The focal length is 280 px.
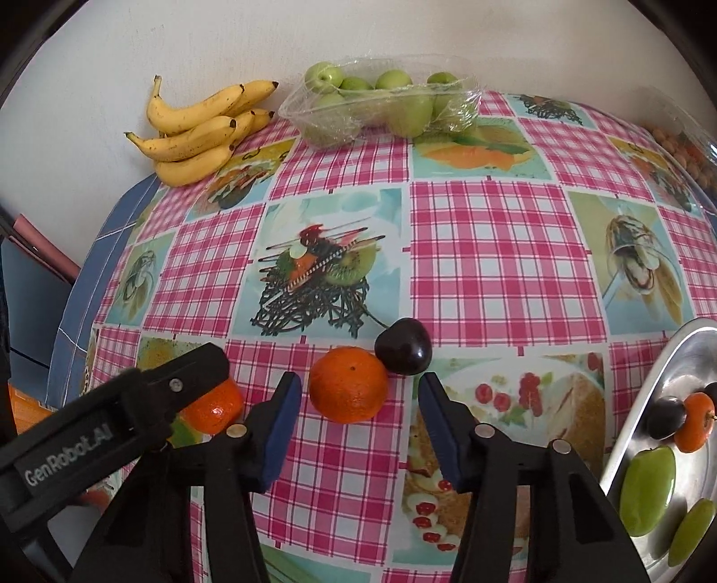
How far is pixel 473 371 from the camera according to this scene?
0.126 metres

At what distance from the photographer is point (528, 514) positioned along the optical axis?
0.284ft

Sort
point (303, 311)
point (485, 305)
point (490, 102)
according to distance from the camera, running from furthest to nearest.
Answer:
point (490, 102) > point (303, 311) > point (485, 305)

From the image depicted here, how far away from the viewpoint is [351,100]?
0.169 metres

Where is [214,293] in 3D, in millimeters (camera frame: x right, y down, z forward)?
(-111, -11, 193)

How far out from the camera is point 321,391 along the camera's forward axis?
11.4cm

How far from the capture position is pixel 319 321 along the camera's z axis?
16.0cm

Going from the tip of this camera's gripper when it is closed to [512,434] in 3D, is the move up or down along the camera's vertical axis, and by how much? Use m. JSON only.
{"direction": "down", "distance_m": 0.025}

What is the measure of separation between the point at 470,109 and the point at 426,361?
0.201 m

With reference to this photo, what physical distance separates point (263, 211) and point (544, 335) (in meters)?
0.225

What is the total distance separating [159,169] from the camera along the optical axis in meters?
0.288

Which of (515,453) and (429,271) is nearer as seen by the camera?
(515,453)

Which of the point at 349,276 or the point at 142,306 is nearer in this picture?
the point at 349,276

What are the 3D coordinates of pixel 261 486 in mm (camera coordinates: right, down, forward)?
(-26, 48, 60)

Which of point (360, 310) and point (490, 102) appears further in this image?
point (490, 102)

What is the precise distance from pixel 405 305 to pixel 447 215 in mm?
69

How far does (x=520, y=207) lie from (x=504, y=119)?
0.139 m

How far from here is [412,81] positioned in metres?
0.224

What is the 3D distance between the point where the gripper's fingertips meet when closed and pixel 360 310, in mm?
44

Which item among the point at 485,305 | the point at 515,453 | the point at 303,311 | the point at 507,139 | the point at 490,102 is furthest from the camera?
the point at 490,102

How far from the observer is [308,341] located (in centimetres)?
15.6

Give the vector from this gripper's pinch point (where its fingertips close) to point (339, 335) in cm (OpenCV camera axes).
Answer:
(-1.1, -2.1, 2.3)

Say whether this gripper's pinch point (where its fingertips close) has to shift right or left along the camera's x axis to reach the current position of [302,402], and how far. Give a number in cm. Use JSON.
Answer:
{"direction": "left", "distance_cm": 3.1}

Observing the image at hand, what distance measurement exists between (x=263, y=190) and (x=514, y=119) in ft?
0.875

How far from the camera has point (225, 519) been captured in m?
0.042

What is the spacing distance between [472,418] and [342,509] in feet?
0.281

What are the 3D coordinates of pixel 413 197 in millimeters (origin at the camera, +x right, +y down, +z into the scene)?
(40, -78, 179)
